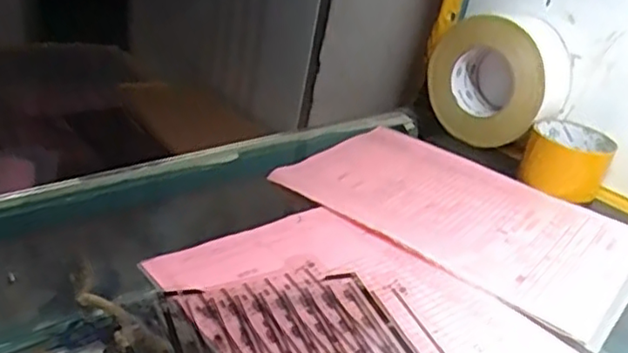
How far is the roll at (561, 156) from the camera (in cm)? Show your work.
Endpoints: (526, 145), (606, 173)
Actual size ≈ 8.8 cm
Size in the image = √((606 - 526)² + (173 - 145)²) = 85 px
Focal length ≈ 640 px
Distance from the camera = focal length · actual size / size in the image = 640 · 8.8 / 85 = 66.3 cm
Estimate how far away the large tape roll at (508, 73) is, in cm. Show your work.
Endpoints: (426, 81), (570, 81)
Actual size ≈ 15.9 cm
Size in the image = 570 - 426 = 144 px
Distance from the camera = focal length · actual size / size in the image = 640 · 15.9 / 144 = 70.7 cm
